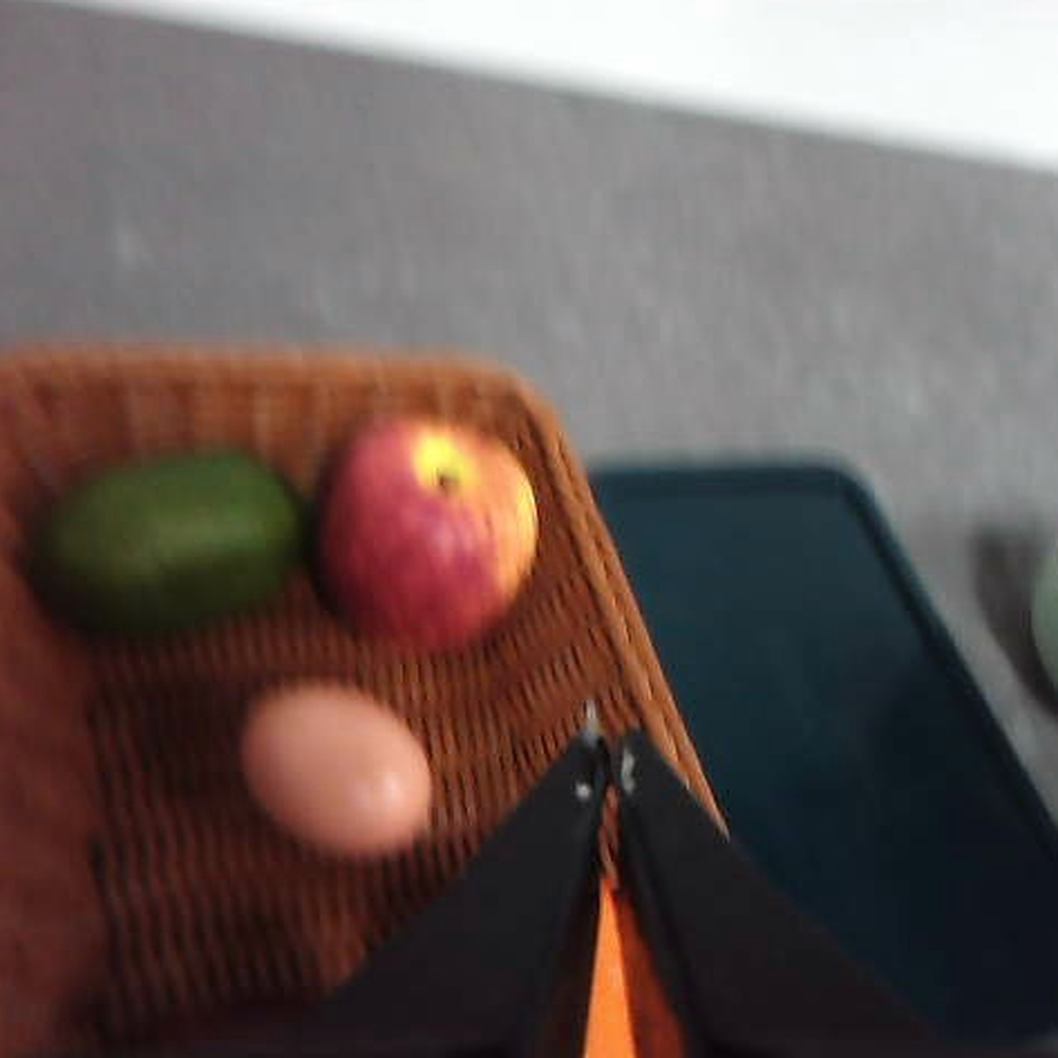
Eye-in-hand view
How wide is the egg at 332,766 from the gripper's point of view, in millimetres?
About 52 millimetres.

Does the apple at 426,515 fit in 28 millimetres of space side to side?
No.

Please give distance of the egg at 332,766 from the basket at 112,900. Answer in millimetres.
About 68 millimetres.

